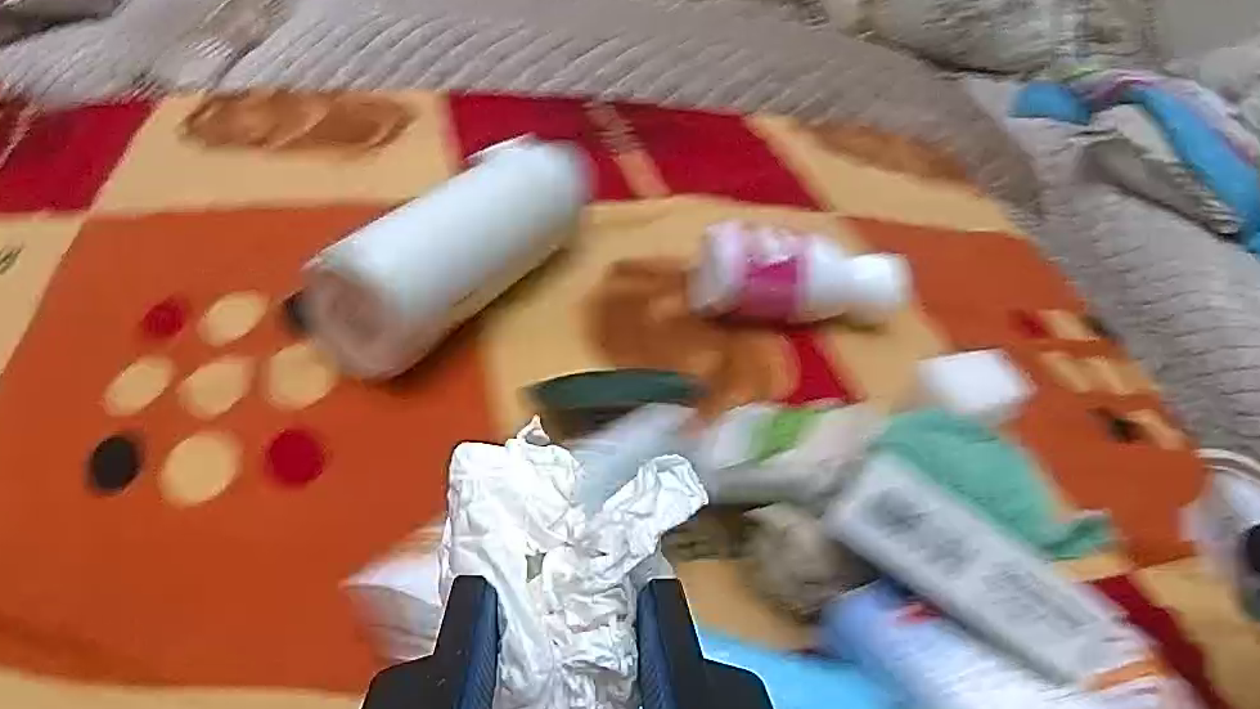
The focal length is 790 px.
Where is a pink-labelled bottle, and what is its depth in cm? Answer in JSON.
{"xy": [764, 273], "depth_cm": 39.2}
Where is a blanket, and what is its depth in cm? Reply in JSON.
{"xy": [57, 499], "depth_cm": 28.4}
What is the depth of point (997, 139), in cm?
119.2
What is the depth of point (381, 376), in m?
0.351
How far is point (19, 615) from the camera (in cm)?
24.1
